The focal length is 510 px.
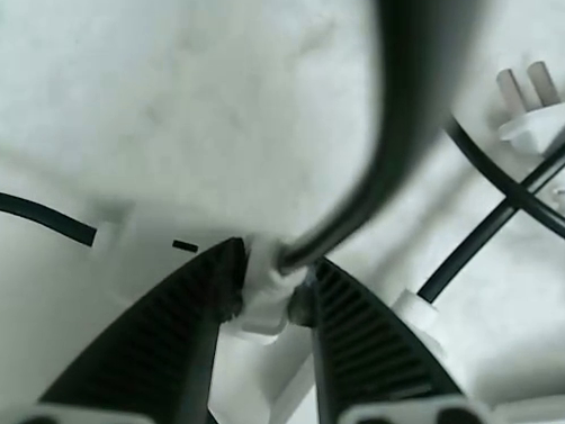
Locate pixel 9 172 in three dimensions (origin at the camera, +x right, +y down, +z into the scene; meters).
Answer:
(-0.083, -0.012, 0.156)

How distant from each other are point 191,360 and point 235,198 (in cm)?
7.0

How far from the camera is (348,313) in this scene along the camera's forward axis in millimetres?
109

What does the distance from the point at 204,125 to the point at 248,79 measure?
20 mm

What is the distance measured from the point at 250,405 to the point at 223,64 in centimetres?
10.6

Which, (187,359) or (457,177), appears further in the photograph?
(457,177)

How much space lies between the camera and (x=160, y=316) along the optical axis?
106 mm

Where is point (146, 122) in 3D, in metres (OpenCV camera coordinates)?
(-0.042, -0.028, 0.156)

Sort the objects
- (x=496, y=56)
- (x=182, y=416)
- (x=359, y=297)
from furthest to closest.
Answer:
1. (x=496, y=56)
2. (x=359, y=297)
3. (x=182, y=416)

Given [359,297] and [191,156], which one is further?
[191,156]

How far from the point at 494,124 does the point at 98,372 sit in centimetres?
12.9

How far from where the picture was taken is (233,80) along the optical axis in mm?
154

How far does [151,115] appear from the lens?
155 mm

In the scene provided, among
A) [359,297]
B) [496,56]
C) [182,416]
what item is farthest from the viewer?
[496,56]

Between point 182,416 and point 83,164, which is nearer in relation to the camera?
point 182,416

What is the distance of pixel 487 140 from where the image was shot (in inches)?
6.08

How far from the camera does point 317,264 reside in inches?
5.06

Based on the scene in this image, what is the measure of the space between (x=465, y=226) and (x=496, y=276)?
0.019 m

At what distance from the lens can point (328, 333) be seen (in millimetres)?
103

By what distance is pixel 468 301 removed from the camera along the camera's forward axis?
158mm

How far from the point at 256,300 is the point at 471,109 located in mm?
87

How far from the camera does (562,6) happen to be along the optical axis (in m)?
0.151

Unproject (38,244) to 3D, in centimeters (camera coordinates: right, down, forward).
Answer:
(-7.5, 1.0, 15.8)
